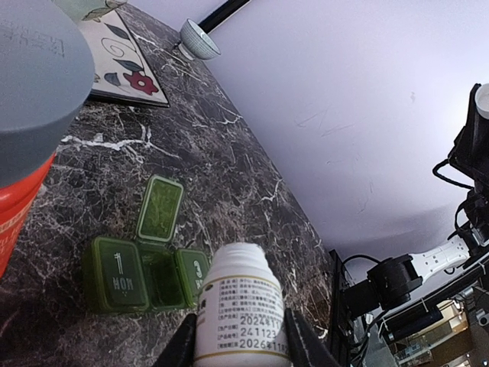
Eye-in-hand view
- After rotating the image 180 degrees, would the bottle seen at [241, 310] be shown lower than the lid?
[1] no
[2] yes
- [1]
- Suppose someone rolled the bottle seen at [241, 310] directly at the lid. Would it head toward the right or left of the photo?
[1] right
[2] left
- [2]
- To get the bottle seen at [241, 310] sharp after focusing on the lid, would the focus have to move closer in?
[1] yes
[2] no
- [1]
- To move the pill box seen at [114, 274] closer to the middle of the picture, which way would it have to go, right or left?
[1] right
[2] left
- [1]
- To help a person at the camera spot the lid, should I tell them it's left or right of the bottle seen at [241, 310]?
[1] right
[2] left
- [2]
